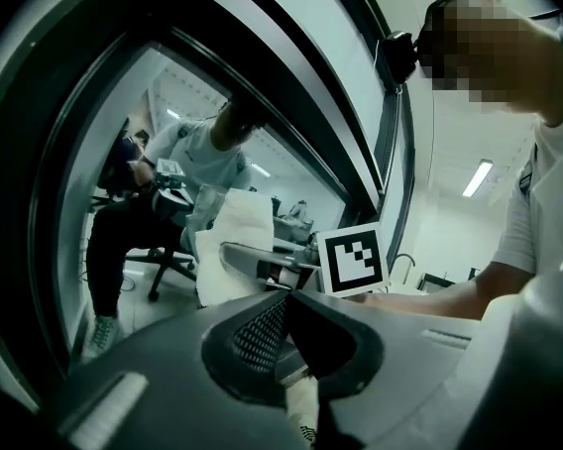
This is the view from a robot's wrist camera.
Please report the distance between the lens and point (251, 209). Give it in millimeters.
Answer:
193 millimeters
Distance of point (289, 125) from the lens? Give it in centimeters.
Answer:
29 centimeters
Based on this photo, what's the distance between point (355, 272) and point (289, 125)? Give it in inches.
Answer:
12 inches
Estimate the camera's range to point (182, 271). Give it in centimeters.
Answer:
96 centimeters
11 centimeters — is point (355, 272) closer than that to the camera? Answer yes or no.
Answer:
no
